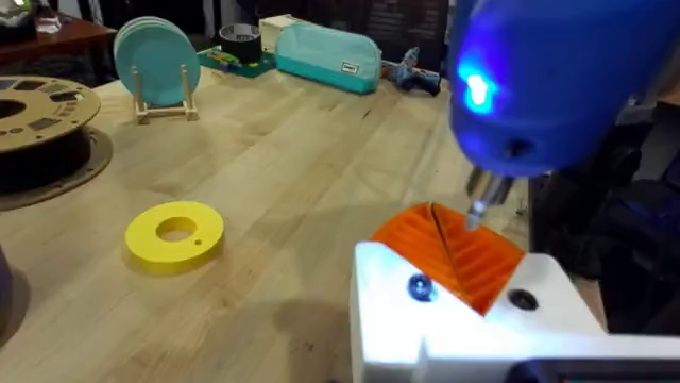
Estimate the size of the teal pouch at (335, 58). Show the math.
True size ≈ 22.4 cm
Edges: (276, 45), (381, 68)
Size in the image = √((381 - 276)² + (68 - 45)²) = 107 px
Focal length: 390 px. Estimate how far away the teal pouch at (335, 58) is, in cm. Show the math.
Distance = focal length × true size / size in the image = 390 × 22.4 / 107 = 81.6 cm
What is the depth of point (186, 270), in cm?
35.6
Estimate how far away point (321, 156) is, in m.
0.554
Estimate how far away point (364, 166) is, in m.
0.546
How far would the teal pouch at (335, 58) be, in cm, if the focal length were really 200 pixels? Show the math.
Distance = focal length × true size / size in the image = 200 × 22.4 / 107 = 41.9 cm
